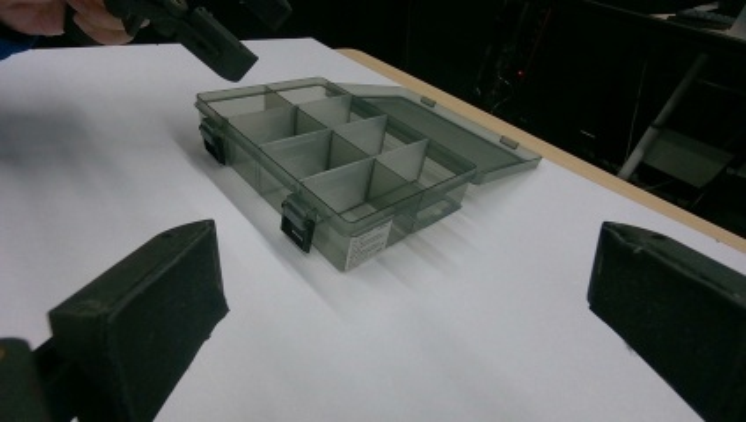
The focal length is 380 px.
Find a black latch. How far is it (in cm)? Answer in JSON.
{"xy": [299, 222], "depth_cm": 22.9}
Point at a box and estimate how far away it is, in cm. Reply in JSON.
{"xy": [358, 157], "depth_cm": 28.4}
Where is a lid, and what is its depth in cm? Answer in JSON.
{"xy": [498, 155], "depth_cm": 39.3}
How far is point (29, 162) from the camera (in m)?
0.27
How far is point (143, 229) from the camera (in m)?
0.24
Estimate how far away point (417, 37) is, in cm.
154.8
